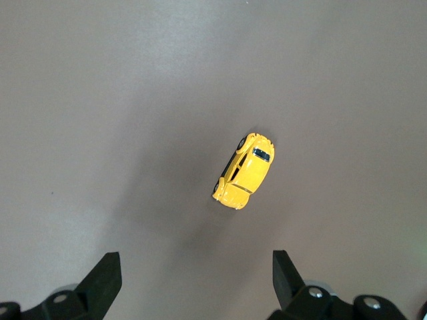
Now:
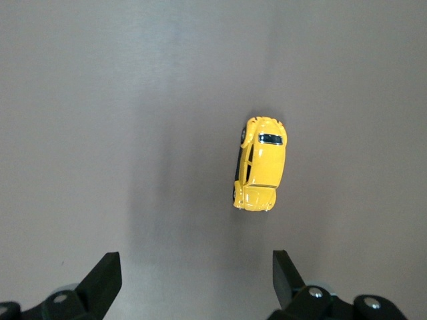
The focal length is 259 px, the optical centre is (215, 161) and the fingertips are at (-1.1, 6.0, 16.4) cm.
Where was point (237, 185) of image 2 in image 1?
[221, 181]
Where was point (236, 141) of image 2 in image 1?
[233, 146]
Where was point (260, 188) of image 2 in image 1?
[239, 189]
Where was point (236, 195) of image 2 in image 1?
[218, 188]
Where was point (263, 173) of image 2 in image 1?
[246, 178]
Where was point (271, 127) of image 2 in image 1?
[265, 146]
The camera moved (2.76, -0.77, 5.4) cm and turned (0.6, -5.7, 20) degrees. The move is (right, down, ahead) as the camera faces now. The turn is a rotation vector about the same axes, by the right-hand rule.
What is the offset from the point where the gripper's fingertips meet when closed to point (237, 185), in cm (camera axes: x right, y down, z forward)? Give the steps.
In image 1: (221, 181)
Lens distortion: small, but the point shifts too little to triangulate reliably
Estimated depth ≈ 29.4 cm
Right of the camera = (x - centre x) × depth / focal length = (237 - 215) × 29.4 / 259 = 2.5 cm
Down from the camera = (y - centre y) × depth / focal length = (185 - 161) × 29.4 / 259 = 2.7 cm
Offset = (right, down, depth) - fingertips = (2.5, 2.7, 29.4) - (-1.1, 6.0, 16.4) = (3.6, -3.3, 13.0) cm
Between the fingers? no
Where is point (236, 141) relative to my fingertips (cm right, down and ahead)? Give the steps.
In image 1: (233, 146)
Lens distortion: small
Corrected for the turn = (233, 146) rotated by (-0.6, 5.7, -20) degrees = (253, 139)
Disparity in x = 253 - 236 = 17 px
Pixels from centre = 253 - 215 = 38 px
Depth = (focal length × move right - pixels from centre × move ahead) / disparity = (259 × 2.76 - 38 × 5.4) / 17 = (714.84 - 205.2) / 17 = 509.64 / 17 = 30.0 cm
Right of the camera = (x - centre x) × depth / focal length = (236 - 215) × 30.0 / 259 = 2.4 cm
Down from the camera = (y - centre y) × depth / focal length = (141 - 161) × 30.0 / 259 = -2.3 cm
Offset = (right, down, depth) - fingertips = (2.4, -2.3, 30.0) - (-1.1, 6.0, 16.4) = (3.5, -8.3, 13.6) cm
Between the fingers? no
